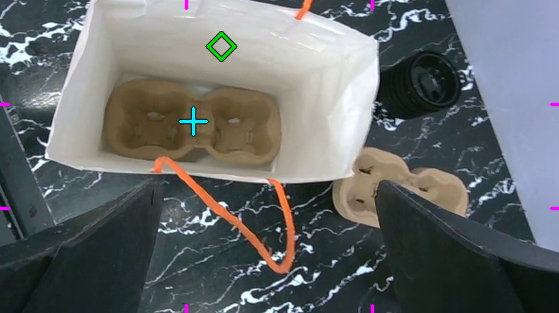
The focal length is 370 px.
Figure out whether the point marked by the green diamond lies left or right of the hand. left
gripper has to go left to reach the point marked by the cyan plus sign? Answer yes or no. Yes
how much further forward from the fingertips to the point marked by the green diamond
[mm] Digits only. 210
